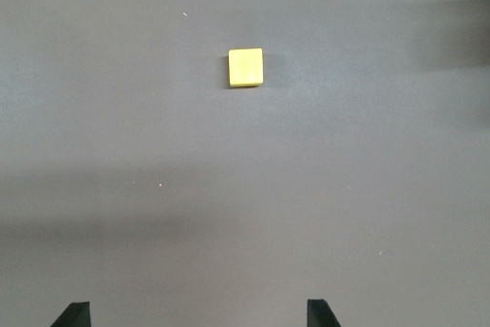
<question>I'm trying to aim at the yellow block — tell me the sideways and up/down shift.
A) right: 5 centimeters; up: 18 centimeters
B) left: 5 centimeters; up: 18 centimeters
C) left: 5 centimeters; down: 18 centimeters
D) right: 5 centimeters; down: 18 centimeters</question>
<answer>A)</answer>
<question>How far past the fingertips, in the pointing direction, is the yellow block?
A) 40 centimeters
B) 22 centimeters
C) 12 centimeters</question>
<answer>A)</answer>
